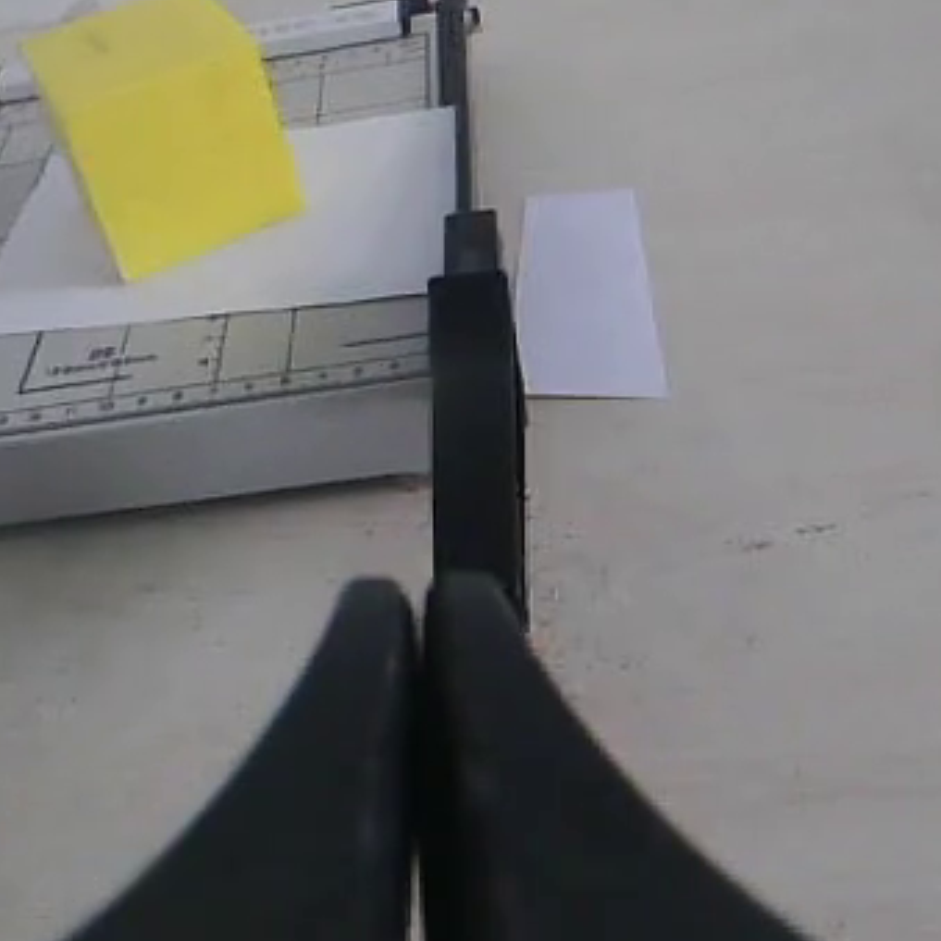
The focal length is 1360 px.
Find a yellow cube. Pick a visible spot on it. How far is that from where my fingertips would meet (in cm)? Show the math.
Where the fingertips would meet: pixel (417, 671), depth ≈ 12.0 cm
Yellow cube: pixel (154, 87), depth ≈ 38.7 cm
Ahead = object depth − fingertip depth = 38.7 − 12.0 = 26.7 cm
Right of the fingertips ≈ -7.6 cm
Down from the fingertips ≈ -9.4 cm
Straight-line distance = √(ahead² + right² + down²) = √(26.7² + (-7.6)² + (-9.4)²) = 29.3 cm
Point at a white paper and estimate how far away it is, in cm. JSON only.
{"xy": [362, 242], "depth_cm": 40.8}
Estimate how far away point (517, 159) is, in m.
0.50
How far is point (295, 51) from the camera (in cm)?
51.5
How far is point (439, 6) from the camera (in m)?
0.52
